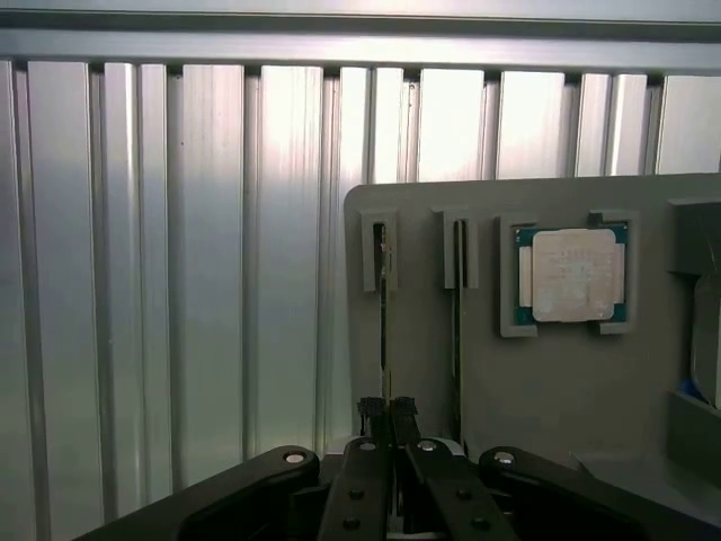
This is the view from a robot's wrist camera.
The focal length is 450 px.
Operator: What depth does the camera see the holder at pixel (541,384) at? No need to be exact.
Robot: The z-distance from the camera to the holder at pixel (541,384) is 0.22 m.
Operator: What depth does the camera see pixel (175,382) at? No need to be exact.
Robot: The z-distance from the camera to pixel (175,382) is 0.24 m.
Operator: What depth does the camera see pixel (242,241) at? No need to be exact.
Robot: The z-distance from the camera to pixel (242,241) is 0.23 m.
Operator: What depth does the camera see pixel (225,118) at? No need to be exact.
Robot: The z-distance from the camera to pixel (225,118) is 0.22 m.
Operator: What depth does the camera see pixel (197,192) at? No need to be exact.
Robot: The z-distance from the camera to pixel (197,192) is 0.23 m.
Operator: What depth does the camera see pixel (134,53) at? No need to be exact.
Robot: The z-distance from the camera to pixel (134,53) is 0.22 m.
